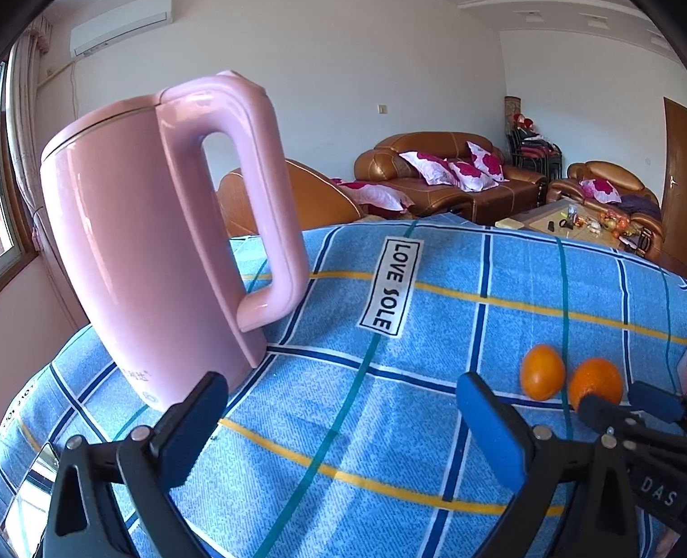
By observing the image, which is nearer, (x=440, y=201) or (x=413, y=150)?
(x=440, y=201)

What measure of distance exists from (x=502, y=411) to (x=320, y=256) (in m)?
0.22

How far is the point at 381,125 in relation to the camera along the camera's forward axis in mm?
2239

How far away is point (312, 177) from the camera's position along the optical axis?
0.95m

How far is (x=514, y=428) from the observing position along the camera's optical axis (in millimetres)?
63

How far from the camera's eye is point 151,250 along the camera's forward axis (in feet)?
0.41

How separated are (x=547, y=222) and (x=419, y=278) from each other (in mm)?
1486

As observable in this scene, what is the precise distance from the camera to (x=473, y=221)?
1812 mm

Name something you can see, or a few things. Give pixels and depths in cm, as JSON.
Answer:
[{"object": "brown leather sofa", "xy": [425, 192], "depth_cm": 169.9}, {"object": "blue checked cloth", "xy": [439, 312], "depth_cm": 20.4}, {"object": "pink kettle", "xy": [155, 240], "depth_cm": 12.5}]

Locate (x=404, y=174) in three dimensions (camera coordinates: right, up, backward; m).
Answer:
(0.481, 0.825, -2.030)

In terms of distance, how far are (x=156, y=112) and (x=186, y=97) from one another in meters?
0.02

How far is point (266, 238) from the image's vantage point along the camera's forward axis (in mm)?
151

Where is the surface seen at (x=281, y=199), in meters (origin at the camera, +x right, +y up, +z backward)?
(-0.033, 0.043, -0.141)

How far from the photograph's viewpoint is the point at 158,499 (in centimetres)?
3.5

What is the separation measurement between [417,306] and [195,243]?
16.5cm

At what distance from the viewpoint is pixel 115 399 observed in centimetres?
16.8

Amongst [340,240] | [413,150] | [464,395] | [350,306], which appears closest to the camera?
[464,395]
